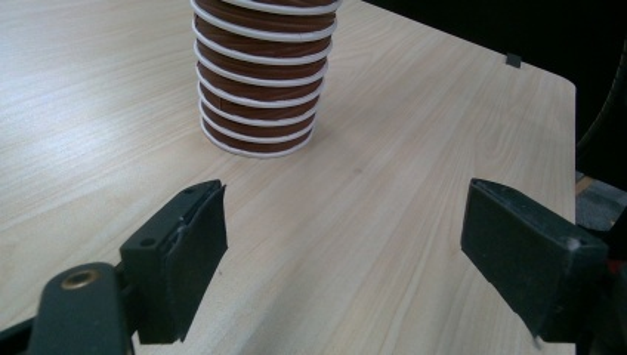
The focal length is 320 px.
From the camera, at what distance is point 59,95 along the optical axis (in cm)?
23.6

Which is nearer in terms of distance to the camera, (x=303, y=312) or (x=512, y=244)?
(x=512, y=244)

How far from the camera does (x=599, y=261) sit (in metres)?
0.06

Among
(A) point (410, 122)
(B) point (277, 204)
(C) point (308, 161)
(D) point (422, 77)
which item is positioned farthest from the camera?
(D) point (422, 77)

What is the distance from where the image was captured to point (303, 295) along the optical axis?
0.16m

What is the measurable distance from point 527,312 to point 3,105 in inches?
12.16

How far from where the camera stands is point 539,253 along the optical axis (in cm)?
6.8

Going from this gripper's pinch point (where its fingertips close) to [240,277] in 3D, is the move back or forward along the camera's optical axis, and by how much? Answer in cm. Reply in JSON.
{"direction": "forward", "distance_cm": 4.8}

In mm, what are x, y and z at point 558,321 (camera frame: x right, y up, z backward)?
(51, -30, -66)

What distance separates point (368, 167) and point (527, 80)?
13.07 inches

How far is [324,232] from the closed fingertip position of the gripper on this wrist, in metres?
0.08

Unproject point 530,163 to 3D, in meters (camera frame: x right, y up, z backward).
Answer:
(0.191, 0.013, -0.281)

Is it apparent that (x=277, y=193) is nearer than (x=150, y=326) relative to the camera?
No

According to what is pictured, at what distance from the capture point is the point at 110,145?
21.0cm

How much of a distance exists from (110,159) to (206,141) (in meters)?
0.06

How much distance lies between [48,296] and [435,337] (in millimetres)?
156

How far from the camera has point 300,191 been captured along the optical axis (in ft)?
0.69

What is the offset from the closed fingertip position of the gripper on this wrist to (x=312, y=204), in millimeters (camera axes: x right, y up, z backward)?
(-10, -10, -90)

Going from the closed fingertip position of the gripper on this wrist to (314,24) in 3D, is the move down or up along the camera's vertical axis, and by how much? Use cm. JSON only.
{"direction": "up", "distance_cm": 9.1}

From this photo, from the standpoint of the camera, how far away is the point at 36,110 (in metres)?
0.22

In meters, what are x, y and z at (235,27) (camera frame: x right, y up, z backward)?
(-0.040, 0.078, -0.165)

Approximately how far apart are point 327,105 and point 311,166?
8.4cm

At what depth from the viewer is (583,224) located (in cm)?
120.9

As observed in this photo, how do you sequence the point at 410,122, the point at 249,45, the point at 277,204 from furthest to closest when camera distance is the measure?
1. the point at 410,122
2. the point at 277,204
3. the point at 249,45

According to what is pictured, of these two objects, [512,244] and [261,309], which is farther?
[261,309]

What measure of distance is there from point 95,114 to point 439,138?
275mm

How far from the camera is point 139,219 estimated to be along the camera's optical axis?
175 millimetres
